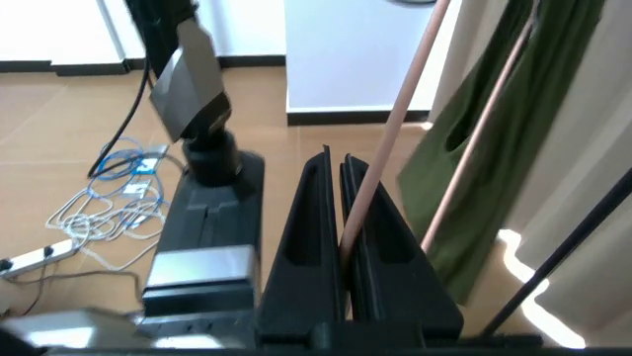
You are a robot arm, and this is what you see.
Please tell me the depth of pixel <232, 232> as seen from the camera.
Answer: I'd say 44.8 centimeters.
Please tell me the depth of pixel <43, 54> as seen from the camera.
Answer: I'd say 224.9 centimeters.
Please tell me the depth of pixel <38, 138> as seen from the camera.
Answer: I'd say 178.0 centimeters.
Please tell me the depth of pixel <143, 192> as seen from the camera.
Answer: I'd say 141.1 centimeters.
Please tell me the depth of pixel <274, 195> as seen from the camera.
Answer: I'd say 146.5 centimeters.
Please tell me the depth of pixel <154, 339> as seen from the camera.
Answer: I'd say 37.4 centimeters.
